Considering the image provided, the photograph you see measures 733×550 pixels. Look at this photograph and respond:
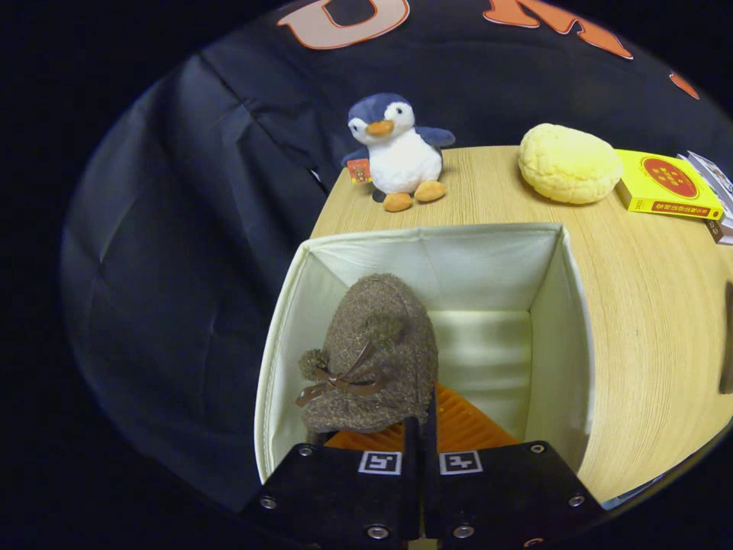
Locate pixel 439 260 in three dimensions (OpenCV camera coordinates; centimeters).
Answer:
(5.8, -1.3, 19.4)

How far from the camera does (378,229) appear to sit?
1.455 feet

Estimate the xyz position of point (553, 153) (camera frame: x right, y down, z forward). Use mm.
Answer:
(245, -204, 239)

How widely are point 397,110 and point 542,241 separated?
0.310 meters

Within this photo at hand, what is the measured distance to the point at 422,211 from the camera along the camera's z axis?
0.414m

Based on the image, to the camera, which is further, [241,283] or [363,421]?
[241,283]

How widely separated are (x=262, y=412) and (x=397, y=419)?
0.124m

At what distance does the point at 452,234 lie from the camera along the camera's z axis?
0.533 feet

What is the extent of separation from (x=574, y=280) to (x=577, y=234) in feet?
0.828

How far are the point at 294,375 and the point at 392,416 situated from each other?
0.387 ft

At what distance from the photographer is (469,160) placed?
432 millimetres

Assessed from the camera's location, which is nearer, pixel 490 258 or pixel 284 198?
pixel 490 258

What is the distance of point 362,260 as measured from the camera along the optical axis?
22.0 cm

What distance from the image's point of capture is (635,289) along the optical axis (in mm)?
184

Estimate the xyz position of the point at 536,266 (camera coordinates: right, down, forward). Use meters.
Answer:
(0.131, -0.009, 0.163)

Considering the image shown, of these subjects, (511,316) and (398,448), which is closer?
(398,448)

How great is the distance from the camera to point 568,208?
0.287 m

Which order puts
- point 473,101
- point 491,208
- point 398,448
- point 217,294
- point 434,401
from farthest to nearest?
point 217,294 → point 473,101 → point 491,208 → point 434,401 → point 398,448

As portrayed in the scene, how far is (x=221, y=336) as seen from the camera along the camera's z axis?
0.695 metres

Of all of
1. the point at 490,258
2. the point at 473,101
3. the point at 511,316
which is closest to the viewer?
the point at 490,258

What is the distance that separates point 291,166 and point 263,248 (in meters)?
0.331

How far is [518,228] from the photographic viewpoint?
138 mm

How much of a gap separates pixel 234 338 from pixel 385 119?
0.808m
